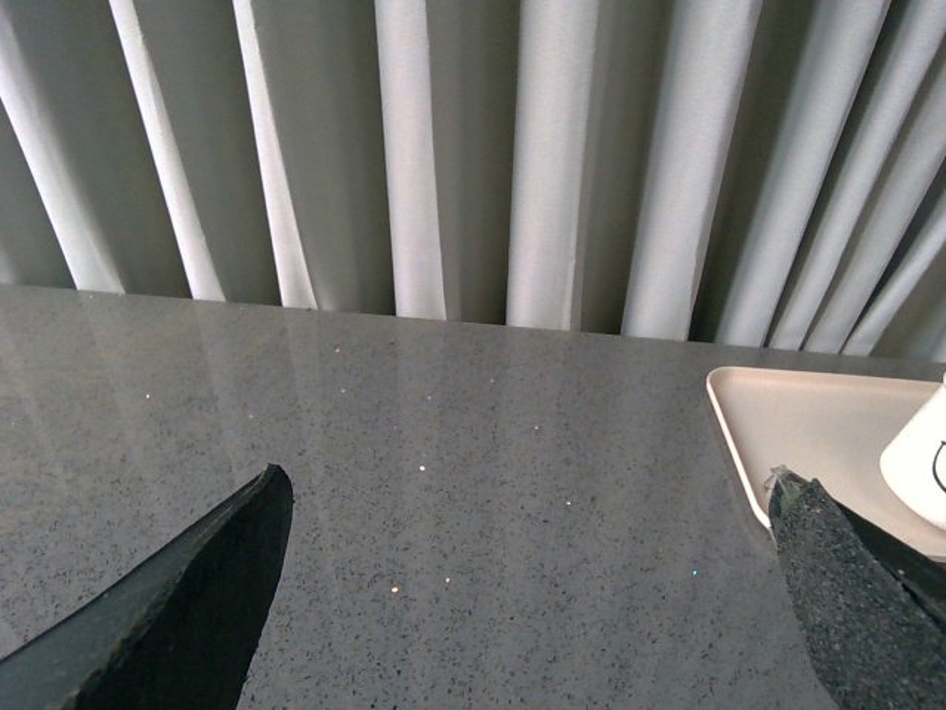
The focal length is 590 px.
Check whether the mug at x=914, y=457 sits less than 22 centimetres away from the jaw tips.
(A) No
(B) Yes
A
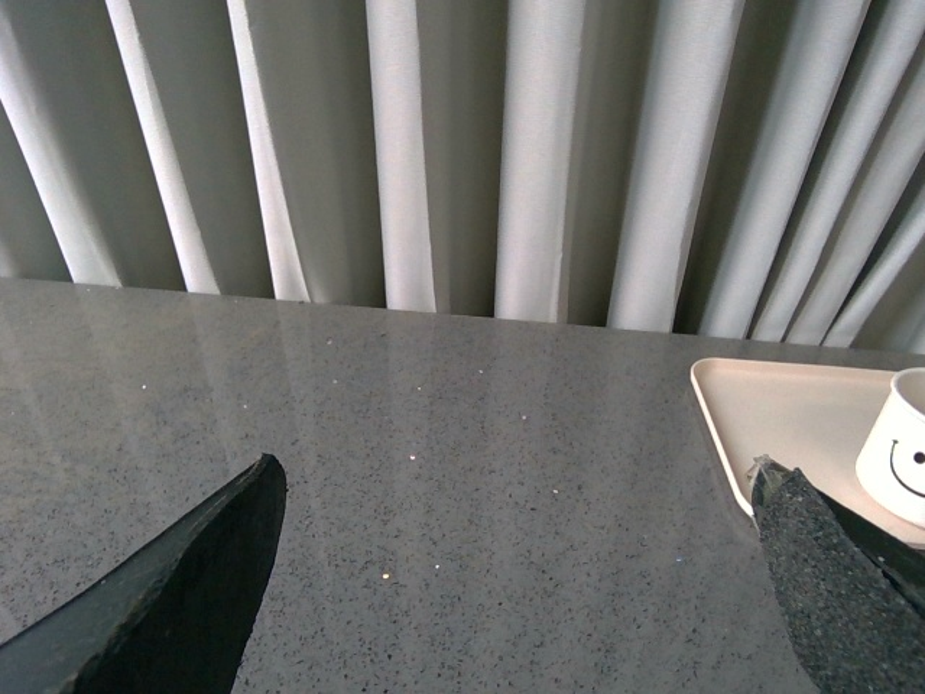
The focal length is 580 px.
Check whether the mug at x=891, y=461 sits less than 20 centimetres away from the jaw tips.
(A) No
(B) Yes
A
